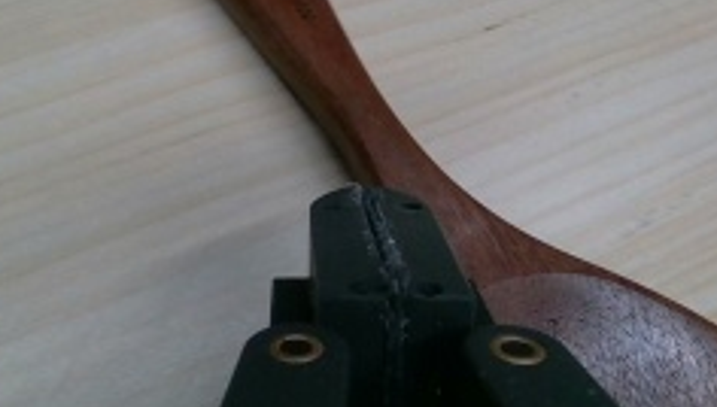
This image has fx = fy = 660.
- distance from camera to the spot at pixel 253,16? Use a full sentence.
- Looking through the camera, the spot at pixel 253,16 is about 14.2cm away.
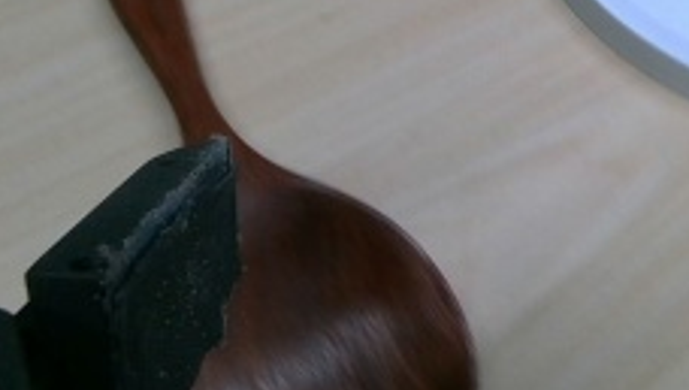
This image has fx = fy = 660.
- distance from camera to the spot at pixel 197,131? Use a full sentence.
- Looking through the camera, the spot at pixel 197,131 is about 19.9cm away.
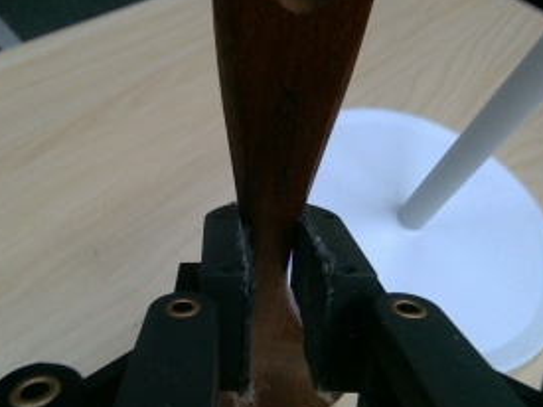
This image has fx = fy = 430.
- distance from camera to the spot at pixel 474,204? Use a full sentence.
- Looking through the camera, the spot at pixel 474,204 is about 31.8cm away.
